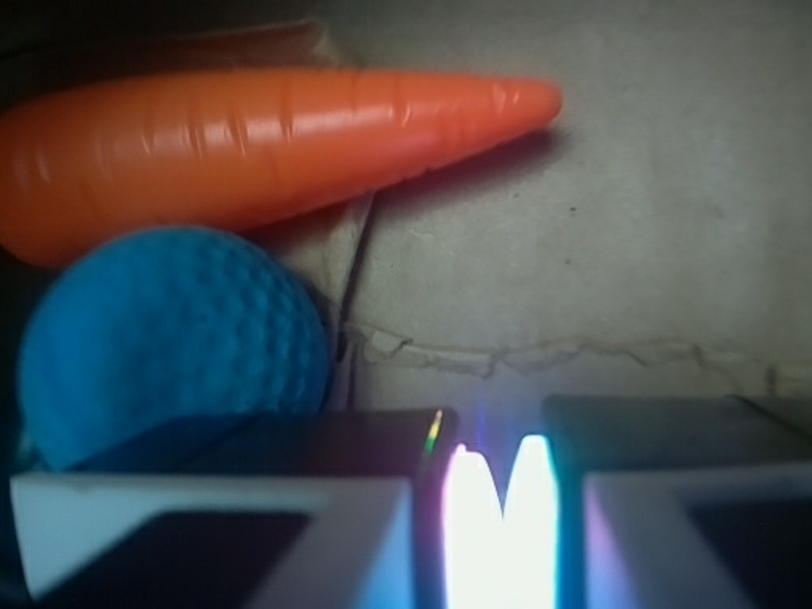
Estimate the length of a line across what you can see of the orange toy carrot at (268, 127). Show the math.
Actual size ~ 2.3 cm
Opposite edges: (257, 68), (286, 217)
Size in the image = sqrt((286 - 257)**2 + (217 - 68)**2) = 152 px
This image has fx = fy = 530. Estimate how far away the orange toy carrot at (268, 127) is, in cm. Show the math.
Distance = focal length * actual size / size in the image = 530 * 2.3 / 152 = 8.0 cm
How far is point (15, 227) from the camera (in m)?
0.076
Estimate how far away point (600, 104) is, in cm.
9.2
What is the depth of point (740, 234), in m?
0.089
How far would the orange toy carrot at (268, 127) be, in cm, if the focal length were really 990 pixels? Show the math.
Distance = focal length * actual size / size in the image = 990 * 2.3 / 152 = 15.0 cm
